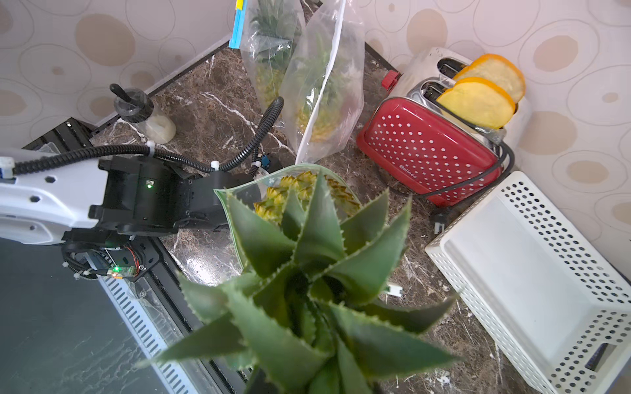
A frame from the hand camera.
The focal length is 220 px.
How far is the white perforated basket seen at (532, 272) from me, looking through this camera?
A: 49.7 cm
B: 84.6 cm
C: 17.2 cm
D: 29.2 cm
A: 49.7 cm
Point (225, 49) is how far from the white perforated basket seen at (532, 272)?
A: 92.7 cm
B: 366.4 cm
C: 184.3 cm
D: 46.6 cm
A: 92.7 cm
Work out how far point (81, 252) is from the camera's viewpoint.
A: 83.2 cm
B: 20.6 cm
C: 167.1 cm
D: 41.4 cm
D: 41.4 cm
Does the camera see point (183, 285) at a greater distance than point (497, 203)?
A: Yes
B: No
B: No
